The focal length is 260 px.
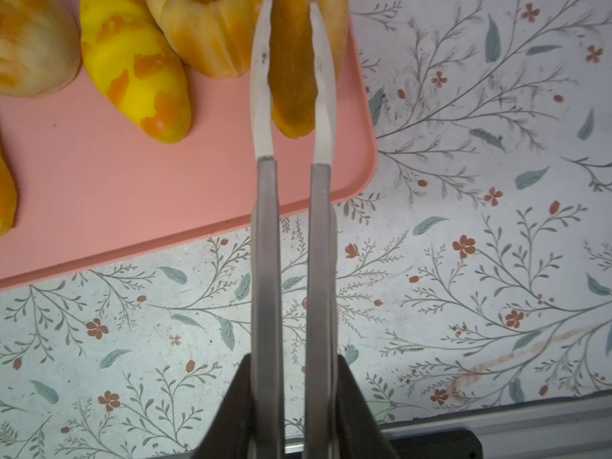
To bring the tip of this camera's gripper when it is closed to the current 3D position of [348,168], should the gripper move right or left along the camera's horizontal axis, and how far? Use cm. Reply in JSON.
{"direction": "right", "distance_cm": 4.0}

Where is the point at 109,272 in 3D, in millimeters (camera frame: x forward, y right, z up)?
(215, -171, -34)

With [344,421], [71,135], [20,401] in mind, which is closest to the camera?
[344,421]

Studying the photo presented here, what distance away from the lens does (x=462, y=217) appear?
0.745 ft

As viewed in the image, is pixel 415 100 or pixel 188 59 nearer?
pixel 188 59

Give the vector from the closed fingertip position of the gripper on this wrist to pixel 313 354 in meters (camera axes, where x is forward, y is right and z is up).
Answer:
(-0.029, 0.007, 0.018)

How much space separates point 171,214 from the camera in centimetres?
21.1

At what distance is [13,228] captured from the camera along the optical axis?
0.671 feet

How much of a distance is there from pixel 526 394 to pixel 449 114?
0.246 metres

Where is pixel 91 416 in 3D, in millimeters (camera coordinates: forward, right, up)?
(227, -195, -158)

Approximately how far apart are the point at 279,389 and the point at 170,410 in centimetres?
23.3

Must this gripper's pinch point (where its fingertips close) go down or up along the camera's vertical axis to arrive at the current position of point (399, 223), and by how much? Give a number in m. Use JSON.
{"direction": "up", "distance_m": 0.054}

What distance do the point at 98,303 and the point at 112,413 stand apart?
96 mm

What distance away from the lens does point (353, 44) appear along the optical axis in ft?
0.643

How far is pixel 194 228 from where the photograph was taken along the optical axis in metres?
0.213

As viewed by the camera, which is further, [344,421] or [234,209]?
[234,209]

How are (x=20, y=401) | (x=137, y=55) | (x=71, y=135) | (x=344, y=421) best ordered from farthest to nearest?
(x=20, y=401) → (x=71, y=135) → (x=137, y=55) → (x=344, y=421)

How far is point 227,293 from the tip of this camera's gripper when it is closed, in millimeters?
142

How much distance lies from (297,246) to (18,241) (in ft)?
0.775

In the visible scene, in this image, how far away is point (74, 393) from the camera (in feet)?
0.735

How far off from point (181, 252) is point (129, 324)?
3.02 inches

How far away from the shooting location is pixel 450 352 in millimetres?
238

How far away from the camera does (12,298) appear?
0.699ft

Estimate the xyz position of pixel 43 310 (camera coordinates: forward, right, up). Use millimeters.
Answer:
(216, -231, -67)

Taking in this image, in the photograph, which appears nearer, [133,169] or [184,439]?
[133,169]

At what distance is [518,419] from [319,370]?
0.963 feet

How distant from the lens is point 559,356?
0.244 metres
